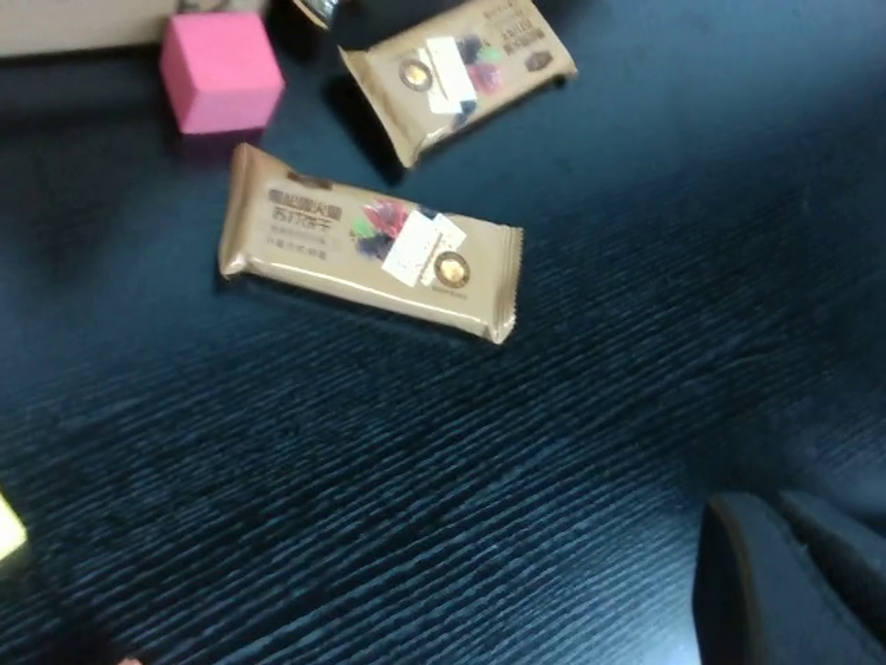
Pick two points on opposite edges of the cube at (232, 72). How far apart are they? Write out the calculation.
Real span: about 5.4 cm
Edge pixels: (163, 77), (280, 70)
Span in the image = sqrt((280 - 163)^2 + (77 - 70)^2) = 117 px
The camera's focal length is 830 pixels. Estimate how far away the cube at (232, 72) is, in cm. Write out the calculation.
Depth = focal length * real span / span in the image = 830 * 5.4 / 117 = 38.3 cm
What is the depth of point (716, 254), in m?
0.477
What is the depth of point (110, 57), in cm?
37.9
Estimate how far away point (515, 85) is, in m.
0.447
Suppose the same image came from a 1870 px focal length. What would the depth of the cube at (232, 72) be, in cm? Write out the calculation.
Depth = focal length * real span / span in the image = 1870 * 5.4 / 117 = 86.3 cm
